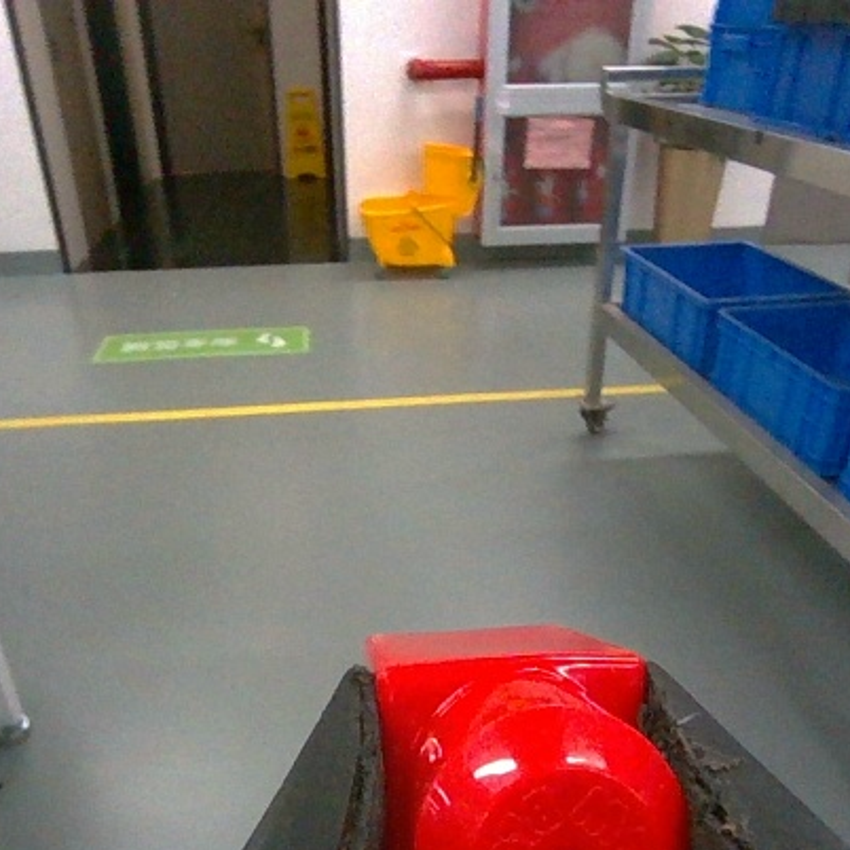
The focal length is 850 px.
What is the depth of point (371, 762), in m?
0.082
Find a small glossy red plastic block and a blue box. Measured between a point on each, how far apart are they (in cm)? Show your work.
Small glossy red plastic block: pixel (538, 846), depth ≈ 7.1 cm
Blue box: pixel (796, 368), depth ≈ 148.5 cm
Difference in the image plane ≈ 73.2 cm
Depth difference = 148.5 − 7.1 = 141.4 cm
Distance = √(difference in the image plane² + depth difference²) = √(73.2² + 141.4²) = 159.2 cm
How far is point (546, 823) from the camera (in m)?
0.071
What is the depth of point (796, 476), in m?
1.459
